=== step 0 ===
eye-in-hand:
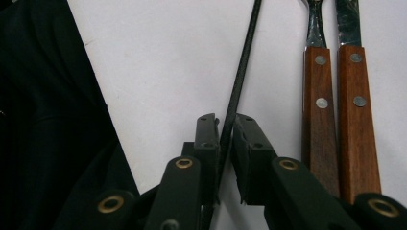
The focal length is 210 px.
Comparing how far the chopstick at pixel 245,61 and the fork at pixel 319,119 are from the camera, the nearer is the fork.
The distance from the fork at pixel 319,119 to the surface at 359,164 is 2.6 centimetres.
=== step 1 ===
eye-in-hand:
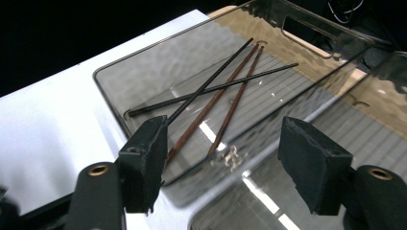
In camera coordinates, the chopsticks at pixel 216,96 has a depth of 28.0 centimetres.
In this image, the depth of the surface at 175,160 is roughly 23.5 centimetres.
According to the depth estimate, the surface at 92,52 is 49.8 centimetres from the camera.
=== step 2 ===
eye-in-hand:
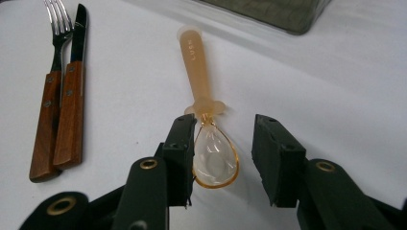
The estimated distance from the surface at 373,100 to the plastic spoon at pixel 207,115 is 10.4 centimetres.
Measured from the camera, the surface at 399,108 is 12.2 centimetres away.
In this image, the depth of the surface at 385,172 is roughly 10.9 centimetres.
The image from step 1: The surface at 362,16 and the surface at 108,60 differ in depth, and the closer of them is the surface at 108,60.
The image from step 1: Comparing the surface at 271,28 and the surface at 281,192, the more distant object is the surface at 271,28.
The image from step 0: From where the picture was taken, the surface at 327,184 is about 9.2 centimetres away.
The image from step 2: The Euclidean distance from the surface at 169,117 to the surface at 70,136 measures 7.0 centimetres.
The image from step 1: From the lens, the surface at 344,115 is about 25.2 centimetres away.
